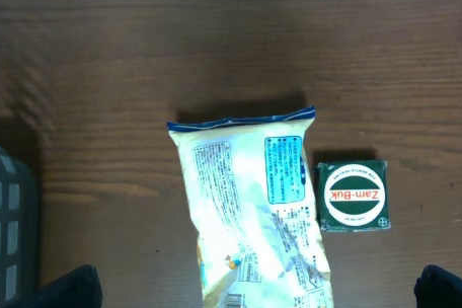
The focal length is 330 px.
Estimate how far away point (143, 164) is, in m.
0.325
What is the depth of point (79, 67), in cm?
33.6
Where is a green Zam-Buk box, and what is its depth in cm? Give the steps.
Location: (353, 188)
Edge pixels: (317, 198), (386, 194)
Apparent size = √((386 − 317)² + (198 − 194)²) = 69 px
True size ≈ 6.2 cm
Distance = focal length × true size ÷ apparent size = 330 × 6.2 ÷ 69 = 29.7 cm
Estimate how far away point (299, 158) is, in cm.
28.8
